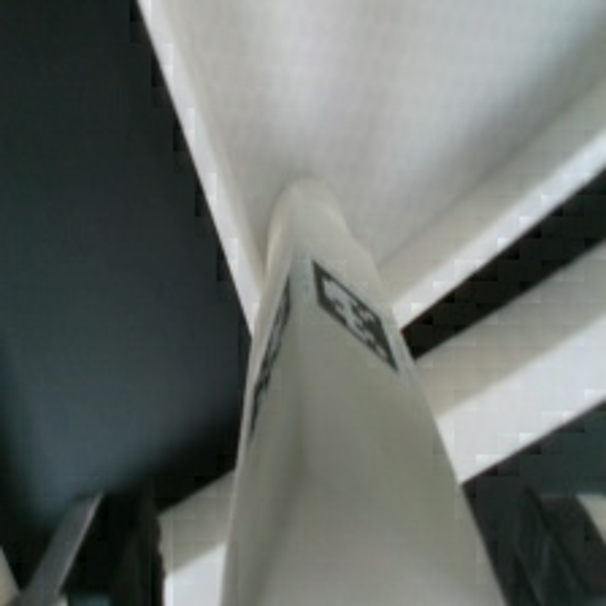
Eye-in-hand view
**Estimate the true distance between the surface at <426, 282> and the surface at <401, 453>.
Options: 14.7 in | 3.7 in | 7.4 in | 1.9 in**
3.7 in

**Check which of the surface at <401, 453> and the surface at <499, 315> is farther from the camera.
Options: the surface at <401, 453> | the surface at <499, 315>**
the surface at <499, 315>

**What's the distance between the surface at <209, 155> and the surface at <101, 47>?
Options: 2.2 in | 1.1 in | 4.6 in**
2.2 in

